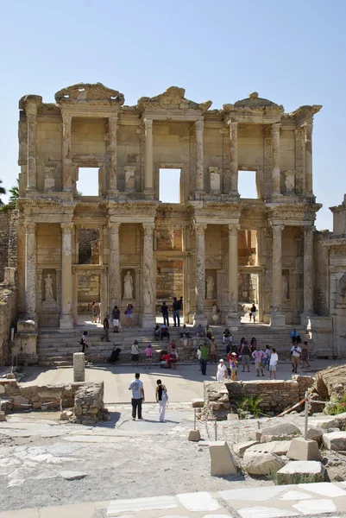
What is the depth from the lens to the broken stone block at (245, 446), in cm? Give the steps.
Opposite edges: (237, 457), (256, 440)
True span across the view ≈ 39.3 cm
Span in the image = √((256 - 237)² + (457 - 440)²) = 25 px
Focal length ≈ 640 px
Depth = focal length × true span / span in the image = 640 × 39.3 / 25 = 1006.1 cm
